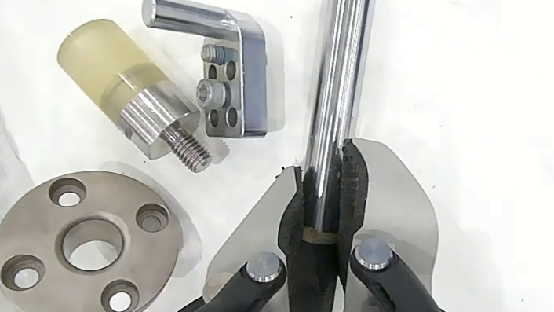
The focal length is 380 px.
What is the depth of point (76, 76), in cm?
12.8
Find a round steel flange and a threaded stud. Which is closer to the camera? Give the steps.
Round steel flange: at (85, 250), depth ~ 15.5 cm
Threaded stud: at (124, 89), depth ~ 12.7 cm
Comparison: 12.7 < 15.5
Closer: threaded stud
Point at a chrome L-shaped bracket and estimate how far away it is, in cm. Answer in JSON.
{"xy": [226, 61], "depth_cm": 12.5}
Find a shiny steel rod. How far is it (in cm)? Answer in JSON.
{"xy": [340, 58], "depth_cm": 11.1}
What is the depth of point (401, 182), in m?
0.096
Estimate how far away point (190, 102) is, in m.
0.138
